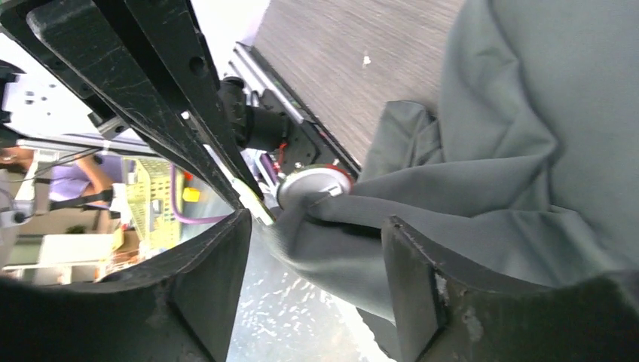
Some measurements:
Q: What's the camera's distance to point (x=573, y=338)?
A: ~4.2 centimeters.
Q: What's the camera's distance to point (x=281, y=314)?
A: ~47.3 centimeters.
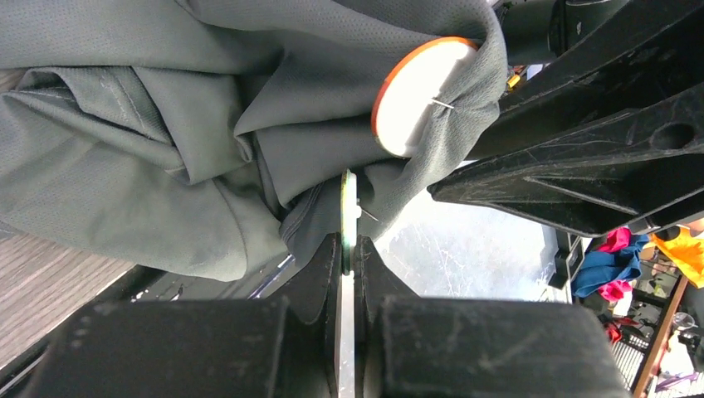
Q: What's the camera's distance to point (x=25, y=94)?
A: ~14.9 centimeters.
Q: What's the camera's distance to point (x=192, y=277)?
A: ~23.4 centimeters.
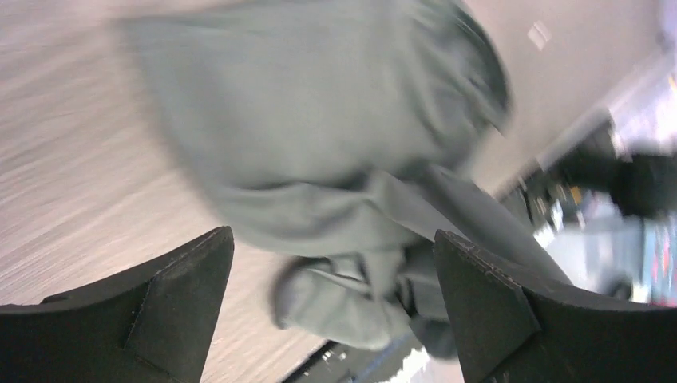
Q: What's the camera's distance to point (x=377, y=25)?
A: ~28.6 centimeters.
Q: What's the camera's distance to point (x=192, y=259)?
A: ~10.6 centimeters.
